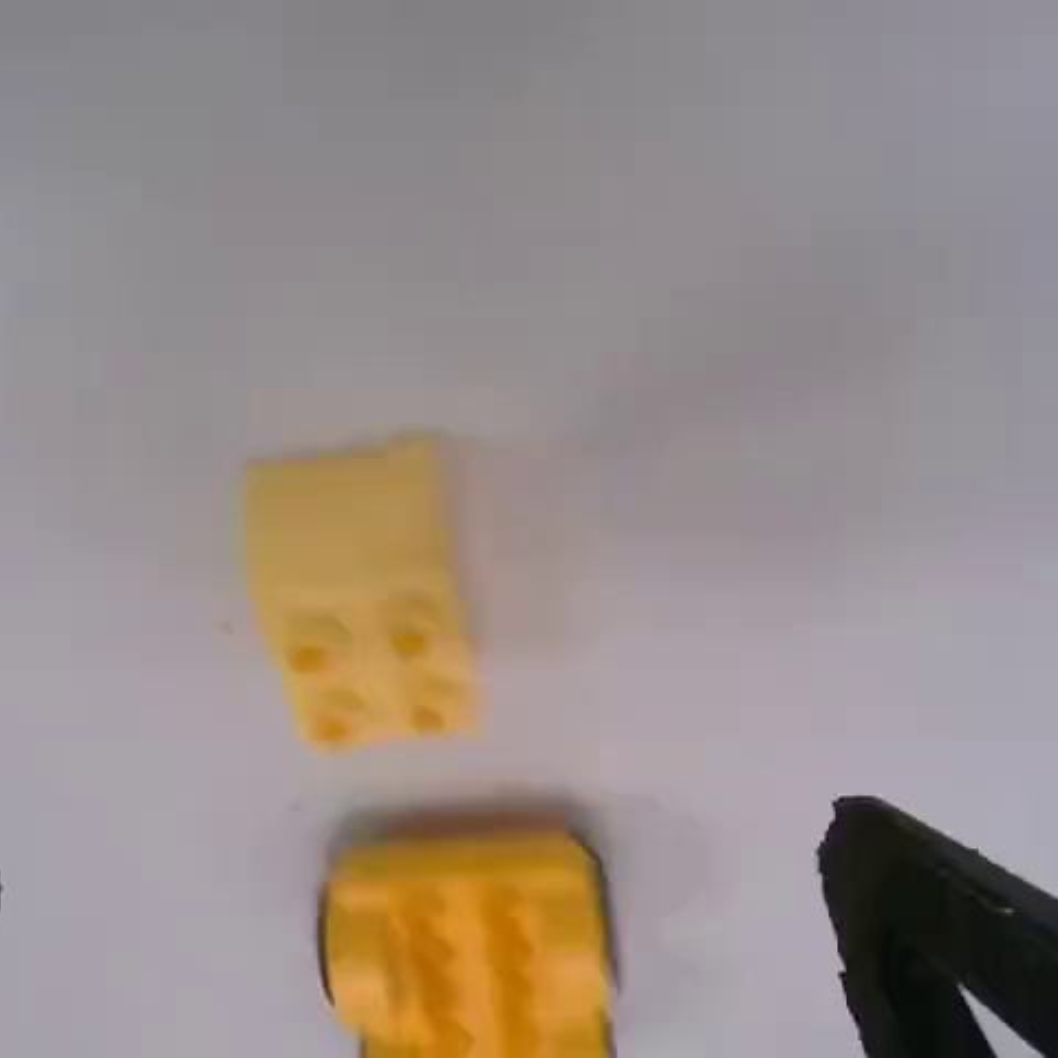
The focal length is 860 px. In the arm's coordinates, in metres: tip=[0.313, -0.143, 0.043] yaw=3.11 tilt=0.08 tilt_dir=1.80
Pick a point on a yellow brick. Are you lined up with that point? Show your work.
Yellow brick: at (355, 585)
Going straight down, the gripper lands at: (403, 596)
Offset right in the picture ~ -0.007 m
Offset up in the picture ~ 0.002 m
Picture right, in the arm's axes = (cos(yaw), sin(yaw)) = (cos(3.11), sin(3.11)) = (-1.000, 0.032)
Picture up, in the arm's axes = (-sin(yaw), cos(yaw)) = (-0.032, -1.000)
Move = offset right * picture right + offset up * picture up = -0.007 * (-1.000, 0.032) + 0.002 * (-0.032, -1.000) = (0.007, -0.002) m
New position = tip + move = (0.313, -0.143) + (0.007, -0.002) = (0.320, -0.145) m
Distance to move = sqrt(0.007**2 + (-0.002)**2) = 0.007 m
Lined up (within 0.02 m)? 0.007 < 0.02, so yes
